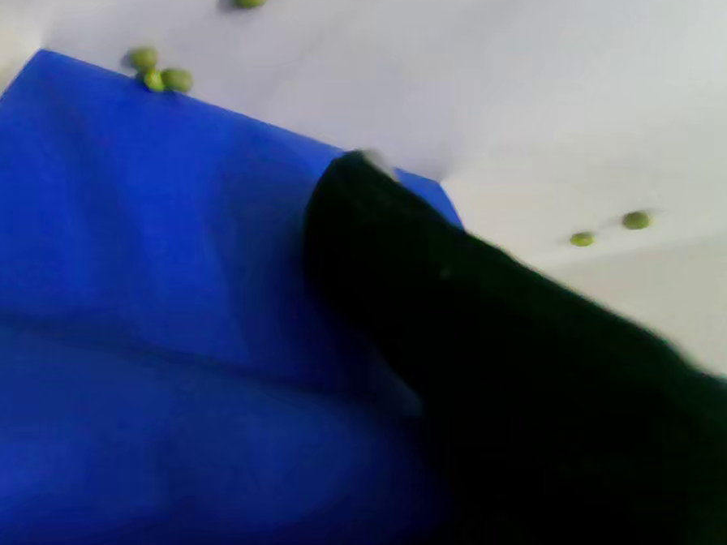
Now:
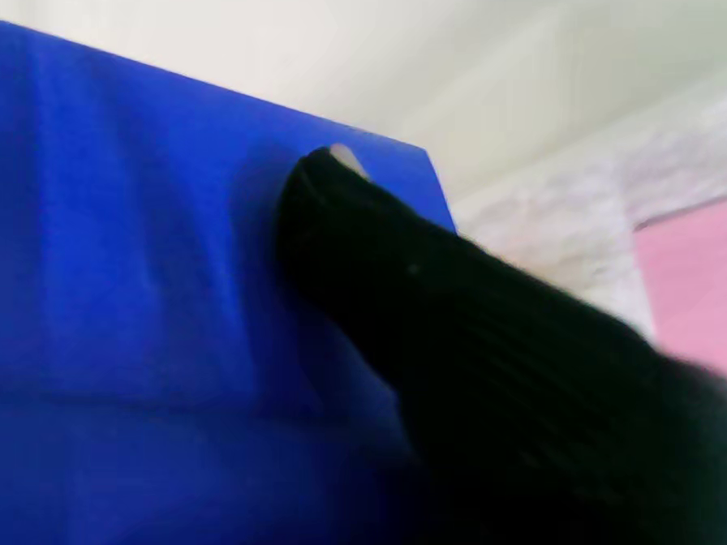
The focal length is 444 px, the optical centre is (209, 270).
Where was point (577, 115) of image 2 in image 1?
out of view
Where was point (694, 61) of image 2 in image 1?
out of view
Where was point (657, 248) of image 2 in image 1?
out of view
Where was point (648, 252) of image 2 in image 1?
out of view
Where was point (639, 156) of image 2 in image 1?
out of view
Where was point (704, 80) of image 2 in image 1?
out of view
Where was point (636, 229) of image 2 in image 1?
out of view
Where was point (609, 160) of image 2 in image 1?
out of view
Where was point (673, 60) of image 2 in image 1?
out of view
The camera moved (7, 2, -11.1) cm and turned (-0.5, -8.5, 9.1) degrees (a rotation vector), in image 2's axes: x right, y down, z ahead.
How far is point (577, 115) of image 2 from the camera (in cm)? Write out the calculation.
Match in image 1: out of view, so can't triangulate
Estimated depth ~ 17.9 cm
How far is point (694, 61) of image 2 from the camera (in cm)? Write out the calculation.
Match in image 1: out of view, so can't triangulate
Estimated depth ~ 14.8 cm
